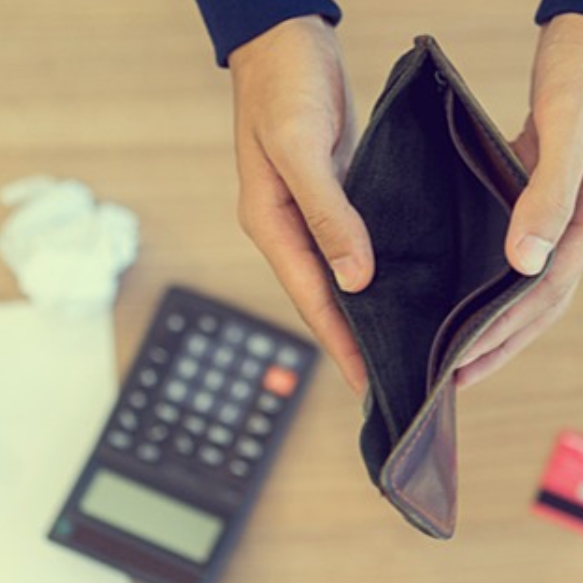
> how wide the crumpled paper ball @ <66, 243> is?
about 9 cm
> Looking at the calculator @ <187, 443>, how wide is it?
about 10 cm
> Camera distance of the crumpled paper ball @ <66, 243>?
about 96 cm
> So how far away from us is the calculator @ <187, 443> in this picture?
about 98 cm
